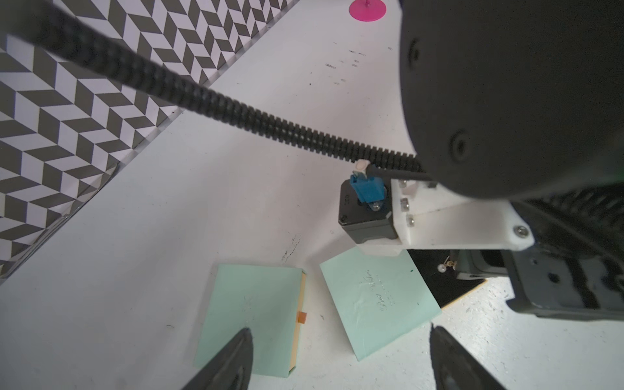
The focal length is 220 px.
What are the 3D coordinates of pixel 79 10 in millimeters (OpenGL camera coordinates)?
(-277, 204, -249)

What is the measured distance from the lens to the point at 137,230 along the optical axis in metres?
0.29

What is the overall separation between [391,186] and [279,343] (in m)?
0.17

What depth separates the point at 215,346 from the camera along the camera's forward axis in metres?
0.20

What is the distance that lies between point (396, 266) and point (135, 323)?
30.0cm

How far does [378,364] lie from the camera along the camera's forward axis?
221mm

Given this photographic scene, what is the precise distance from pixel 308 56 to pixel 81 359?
0.50m

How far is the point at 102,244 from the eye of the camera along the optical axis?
0.29 metres

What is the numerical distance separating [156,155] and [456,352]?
1.374 ft

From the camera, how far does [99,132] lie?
30.8 cm

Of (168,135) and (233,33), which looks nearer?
(168,135)

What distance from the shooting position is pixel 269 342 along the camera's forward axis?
0.20m

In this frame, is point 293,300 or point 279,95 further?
point 279,95

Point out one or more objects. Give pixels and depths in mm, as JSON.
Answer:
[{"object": "open jewelry box", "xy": [378, 296], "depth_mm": 213}]

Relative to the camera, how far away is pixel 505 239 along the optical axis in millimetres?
101

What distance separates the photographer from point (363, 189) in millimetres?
110

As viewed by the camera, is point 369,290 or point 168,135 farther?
point 168,135

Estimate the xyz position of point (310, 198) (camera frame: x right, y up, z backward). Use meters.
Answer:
(-0.015, 0.004, -0.294)
